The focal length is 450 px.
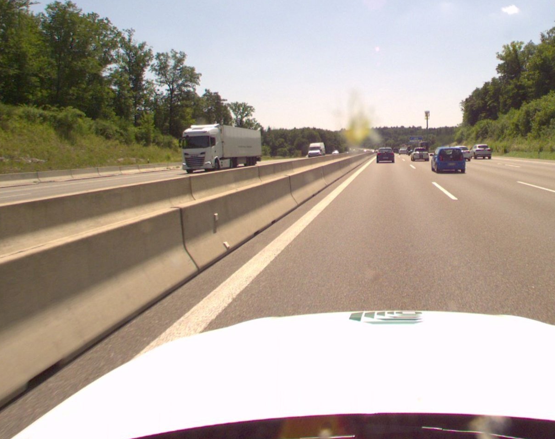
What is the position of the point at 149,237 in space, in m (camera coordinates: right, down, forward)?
(-1.27, 0.15, 5.25)

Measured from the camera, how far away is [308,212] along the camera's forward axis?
10.8 metres

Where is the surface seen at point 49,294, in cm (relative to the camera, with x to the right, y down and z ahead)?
(-159, 49, 388)

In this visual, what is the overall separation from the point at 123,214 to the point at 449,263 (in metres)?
6.18

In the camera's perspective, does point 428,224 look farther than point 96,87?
No

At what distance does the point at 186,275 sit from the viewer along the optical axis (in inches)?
223

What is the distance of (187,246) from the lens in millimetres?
6015

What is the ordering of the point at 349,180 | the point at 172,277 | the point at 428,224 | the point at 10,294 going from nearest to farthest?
the point at 10,294 < the point at 172,277 < the point at 428,224 < the point at 349,180

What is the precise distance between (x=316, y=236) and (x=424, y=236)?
186 centimetres

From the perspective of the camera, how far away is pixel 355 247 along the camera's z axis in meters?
6.82

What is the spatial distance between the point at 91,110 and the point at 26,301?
80.1 m

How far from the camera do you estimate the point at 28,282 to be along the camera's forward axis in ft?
12.1

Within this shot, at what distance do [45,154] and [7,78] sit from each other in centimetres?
2599

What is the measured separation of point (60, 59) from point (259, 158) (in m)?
33.1

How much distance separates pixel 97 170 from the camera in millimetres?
44839

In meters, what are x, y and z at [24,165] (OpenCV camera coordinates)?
(-20.49, -4.94, 43.25)

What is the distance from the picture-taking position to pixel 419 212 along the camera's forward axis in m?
9.96

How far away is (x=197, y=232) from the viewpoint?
20.9ft

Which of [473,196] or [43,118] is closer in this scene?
[473,196]

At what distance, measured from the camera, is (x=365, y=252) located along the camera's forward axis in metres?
6.52

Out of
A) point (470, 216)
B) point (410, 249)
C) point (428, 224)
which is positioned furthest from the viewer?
point (470, 216)

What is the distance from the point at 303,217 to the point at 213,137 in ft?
108

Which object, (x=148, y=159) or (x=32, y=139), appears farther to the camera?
(x=148, y=159)
